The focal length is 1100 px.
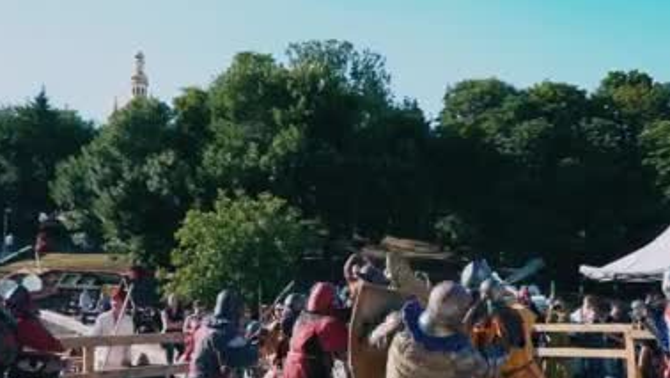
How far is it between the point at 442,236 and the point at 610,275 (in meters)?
24.9

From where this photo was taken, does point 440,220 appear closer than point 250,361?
No

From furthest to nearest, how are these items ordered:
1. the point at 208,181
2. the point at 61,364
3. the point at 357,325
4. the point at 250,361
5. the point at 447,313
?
1. the point at 208,181
2. the point at 61,364
3. the point at 250,361
4. the point at 357,325
5. the point at 447,313

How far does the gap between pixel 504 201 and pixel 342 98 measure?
326 inches

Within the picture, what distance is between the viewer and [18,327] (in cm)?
1097

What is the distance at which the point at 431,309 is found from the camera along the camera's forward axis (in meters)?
6.62

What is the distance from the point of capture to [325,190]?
45047 millimetres

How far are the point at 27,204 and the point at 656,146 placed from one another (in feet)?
133

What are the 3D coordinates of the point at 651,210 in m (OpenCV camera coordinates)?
(13.34, 0.89, 45.73)

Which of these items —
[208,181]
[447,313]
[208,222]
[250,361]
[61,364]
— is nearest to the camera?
[447,313]

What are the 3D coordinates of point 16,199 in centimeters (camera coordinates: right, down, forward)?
(-2027, 69, 7103)

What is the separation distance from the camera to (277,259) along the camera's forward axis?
36146 millimetres

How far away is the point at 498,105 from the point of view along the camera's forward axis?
56.5m

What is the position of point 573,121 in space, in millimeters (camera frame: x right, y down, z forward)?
(11334, -3208, 51803)

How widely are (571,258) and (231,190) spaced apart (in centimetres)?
1451

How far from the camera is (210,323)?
9858mm

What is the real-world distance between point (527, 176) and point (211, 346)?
39.8 m

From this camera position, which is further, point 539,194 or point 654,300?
point 539,194

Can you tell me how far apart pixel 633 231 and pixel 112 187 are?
22.2 metres

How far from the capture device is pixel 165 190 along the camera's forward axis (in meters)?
45.1

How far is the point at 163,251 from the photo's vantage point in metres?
45.1

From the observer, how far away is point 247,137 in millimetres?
45846
